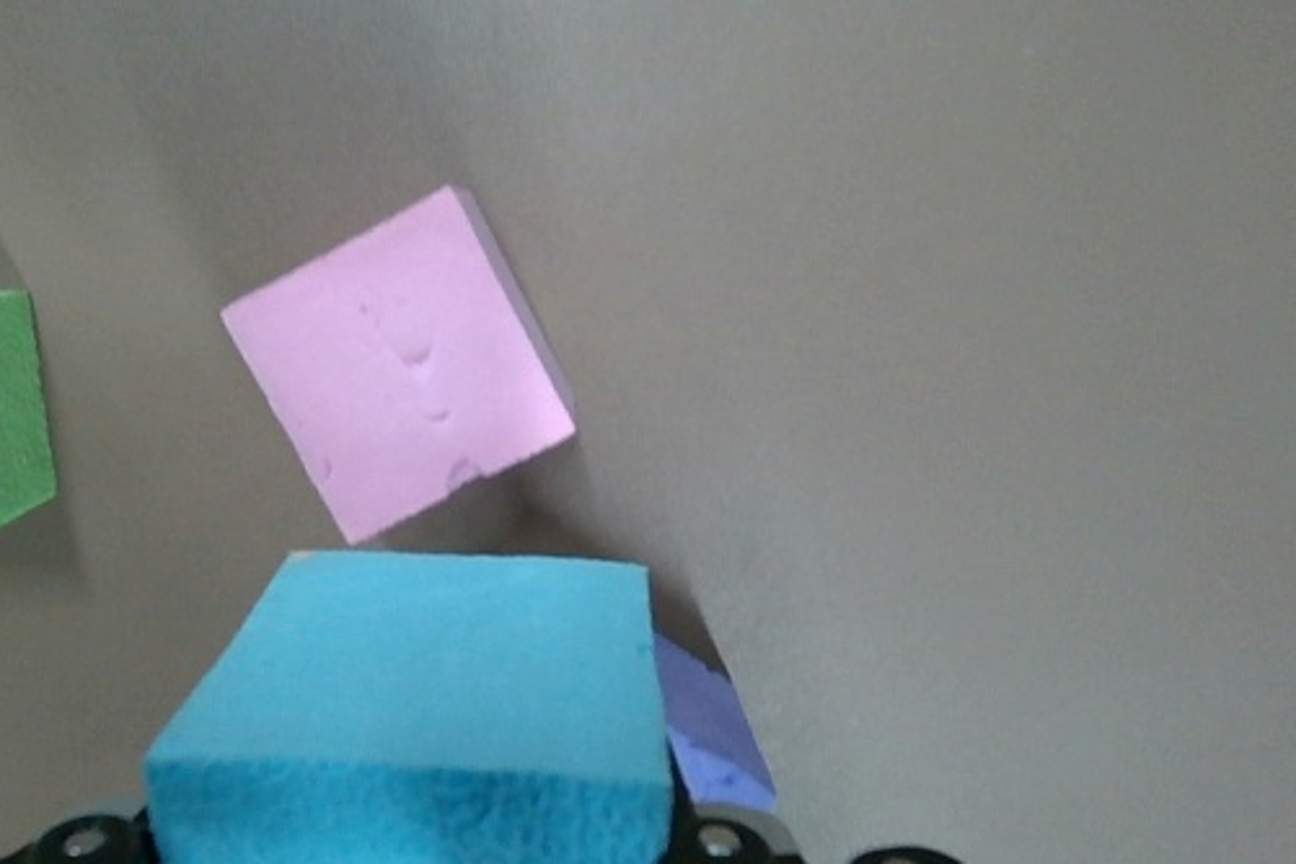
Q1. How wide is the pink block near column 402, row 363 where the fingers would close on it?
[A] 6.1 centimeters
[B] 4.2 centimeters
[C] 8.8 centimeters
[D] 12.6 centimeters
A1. [A]

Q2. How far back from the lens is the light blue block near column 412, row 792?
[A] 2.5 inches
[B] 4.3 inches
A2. [B]

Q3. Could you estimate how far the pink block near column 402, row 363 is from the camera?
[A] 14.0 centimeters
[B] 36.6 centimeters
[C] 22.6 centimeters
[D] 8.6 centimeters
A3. [C]

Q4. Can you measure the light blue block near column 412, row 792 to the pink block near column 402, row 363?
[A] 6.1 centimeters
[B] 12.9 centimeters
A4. [B]

